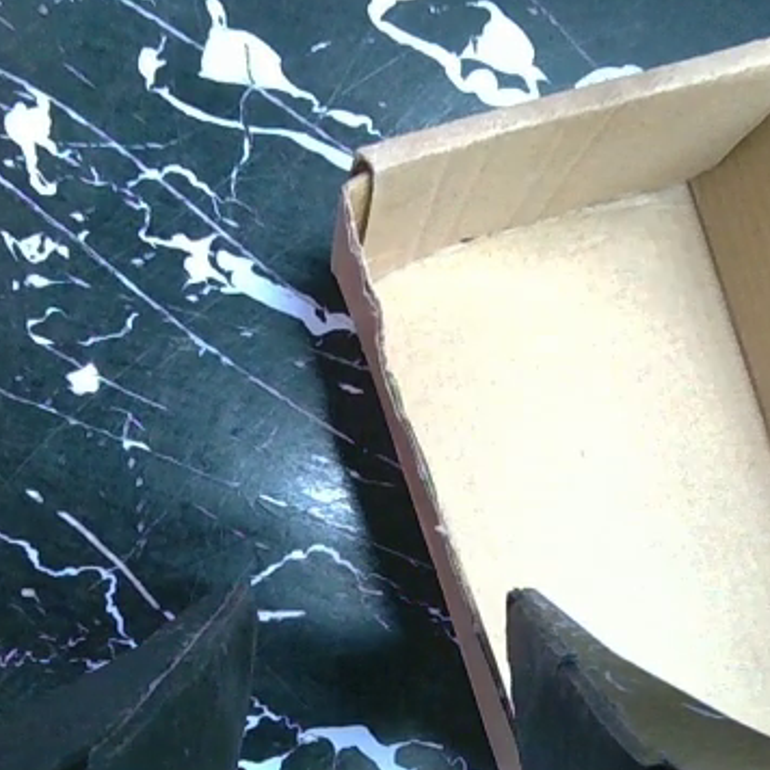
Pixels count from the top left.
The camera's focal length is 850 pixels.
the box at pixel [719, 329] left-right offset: 8.1 centimetres to the right
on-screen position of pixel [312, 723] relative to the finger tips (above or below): below
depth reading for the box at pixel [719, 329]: 20.2 centimetres
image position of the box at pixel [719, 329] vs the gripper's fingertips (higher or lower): higher
